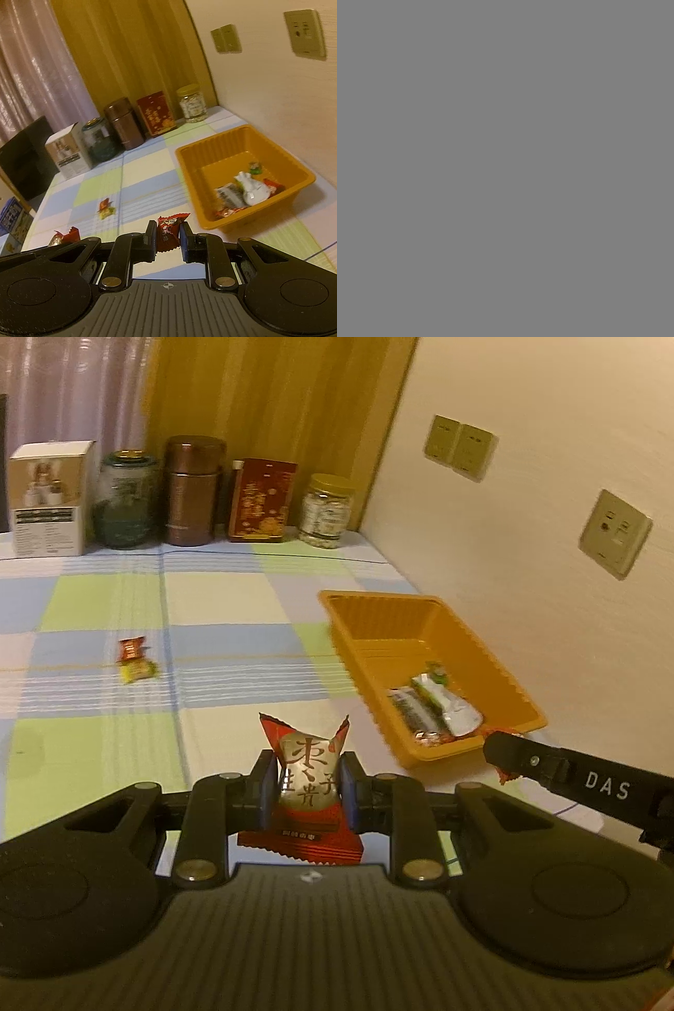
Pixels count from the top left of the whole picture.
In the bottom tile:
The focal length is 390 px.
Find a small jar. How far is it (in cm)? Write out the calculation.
Pixel: (327, 511)
Endpoints: (301, 505), (349, 517)
Size in the image = sqrt((349 - 301)**2 + (517 - 505)**2) = 49 px
Physical size ~ 9.9 cm
Depth = focal length * physical size / size in the image = 390 * 9.9 / 49 = 78.8 cm
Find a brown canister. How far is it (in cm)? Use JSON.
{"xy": [193, 490], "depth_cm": 60.0}
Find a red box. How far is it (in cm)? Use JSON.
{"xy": [263, 501], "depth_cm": 66.6}
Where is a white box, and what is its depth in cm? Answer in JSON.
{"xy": [48, 498], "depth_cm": 47.3}
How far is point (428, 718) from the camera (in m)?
0.417
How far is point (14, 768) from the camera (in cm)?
27.3
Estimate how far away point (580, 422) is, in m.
0.350
